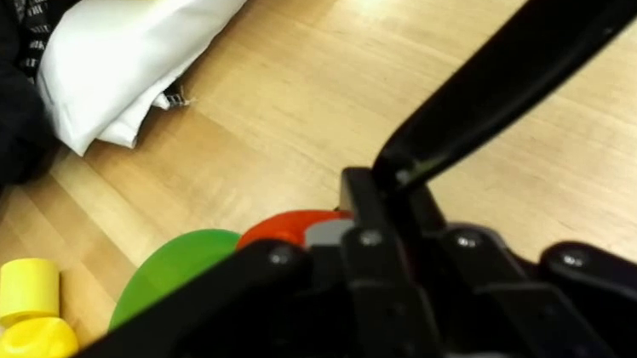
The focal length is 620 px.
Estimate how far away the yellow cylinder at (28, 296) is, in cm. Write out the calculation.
Actual size ≈ 3.9 cm
Endpoints: (28, 258), (28, 318)
Size in the image = 318 − 258 = 60 px
Depth = focal length × actual size / size in the image = 620 × 3.9 / 60 = 40.3 cm
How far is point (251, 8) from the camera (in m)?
0.428
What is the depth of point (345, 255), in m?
0.121
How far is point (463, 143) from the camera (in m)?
0.124
